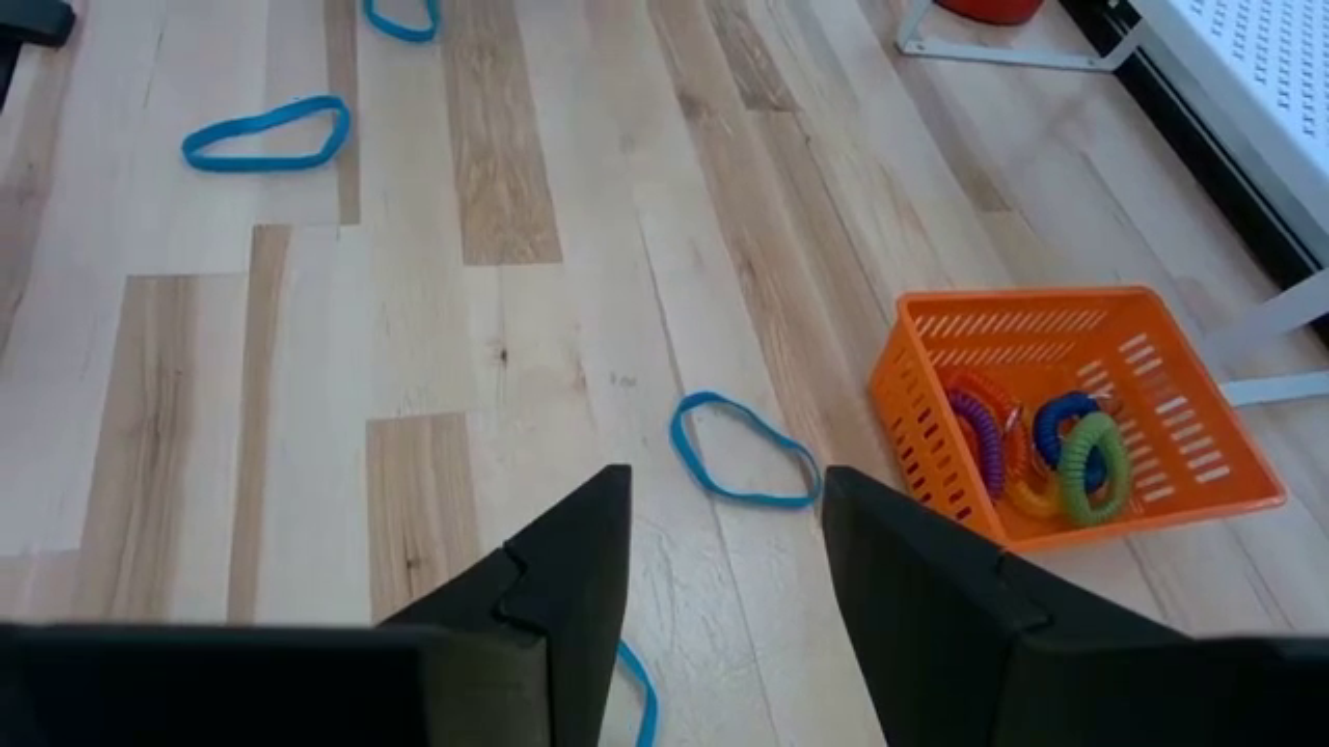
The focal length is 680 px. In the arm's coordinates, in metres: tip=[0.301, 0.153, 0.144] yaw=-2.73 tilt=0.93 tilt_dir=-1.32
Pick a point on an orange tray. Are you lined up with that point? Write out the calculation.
Orange tray: at (1091, 341)
Going straight down, the gripper lands at: (600, 659)
Error right in the image ≈ 0.242 m
Error up in the image ≈ 0.159 m
Image right, in the arm's axes = (cos(yaw), sin(yaw)) = (cos(-2.73), sin(-2.73)) = (-0.916, -0.400)
Image up, in the arm's axes = (-sin(yaw), cos(yaw)) = (0.400, -0.916)
Move = error right × image right + error up × image up = 0.242 × (-0.916, -0.400) + 0.159 × (0.400, -0.916) = (-0.158, -0.242) m
Target = tip + move = (0.301, 0.153) + (-0.158, -0.242) = (0.143, -0.089) m
Length of the move = √((-0.158)² + (-0.242)²) = 0.289 m
Lined up (within 0.02 m)? 0.289 ≥ 0.02, so no
